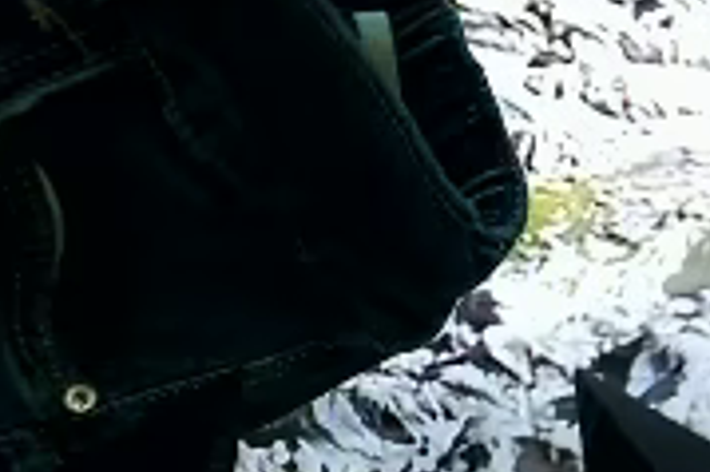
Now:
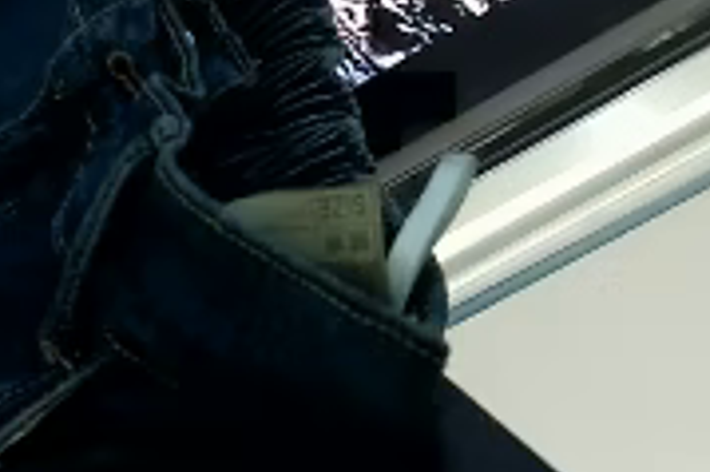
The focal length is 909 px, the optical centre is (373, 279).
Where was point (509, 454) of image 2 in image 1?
on the gripper
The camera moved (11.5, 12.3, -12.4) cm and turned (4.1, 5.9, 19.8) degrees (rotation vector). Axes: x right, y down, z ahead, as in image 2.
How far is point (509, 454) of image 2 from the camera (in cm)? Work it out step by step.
Match in image 1: it moves with the camera, so can't triangulate
Estimated depth ≈ 12.7 cm
